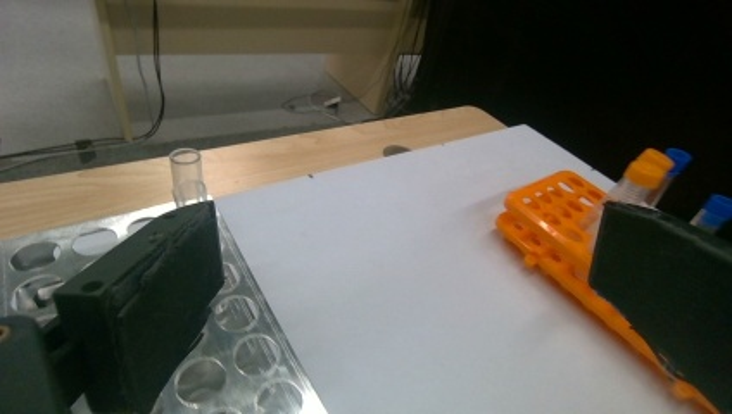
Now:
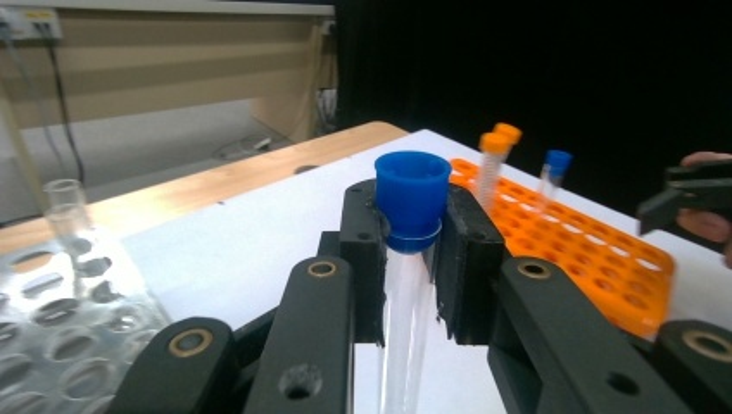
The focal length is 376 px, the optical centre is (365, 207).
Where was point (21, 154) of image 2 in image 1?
[113, 78]
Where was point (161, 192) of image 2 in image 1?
[250, 151]
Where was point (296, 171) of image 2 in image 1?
[385, 151]
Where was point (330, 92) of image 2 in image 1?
[410, 58]
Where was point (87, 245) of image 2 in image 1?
hidden
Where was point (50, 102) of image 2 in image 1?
[146, 32]
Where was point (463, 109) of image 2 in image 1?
[555, 101]
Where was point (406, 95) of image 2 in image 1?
[493, 76]
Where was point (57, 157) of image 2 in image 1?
[144, 86]
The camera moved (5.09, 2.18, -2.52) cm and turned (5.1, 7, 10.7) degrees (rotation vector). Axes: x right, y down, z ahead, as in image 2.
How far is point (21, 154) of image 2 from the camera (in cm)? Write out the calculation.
Match in image 1: (113, 78)
Lens distortion: small
With the camera's turn undone = (113, 78) rotated by (-5.1, -7, -10.7) degrees = (28, 160)
Shift in x = 28 − 21 = 7 px, too small to triangulate
Depth by eye ≈ 123.0 cm
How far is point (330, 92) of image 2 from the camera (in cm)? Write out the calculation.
Match in image 1: (410, 58)
Lens distortion: small
With the camera's turn undone = (410, 58) rotated by (-5.1, -7, -10.7) degrees = (339, 94)
Shift in x = 339 − 330 = 9 px, too small to triangulate
Depth by eye ≈ 193.2 cm
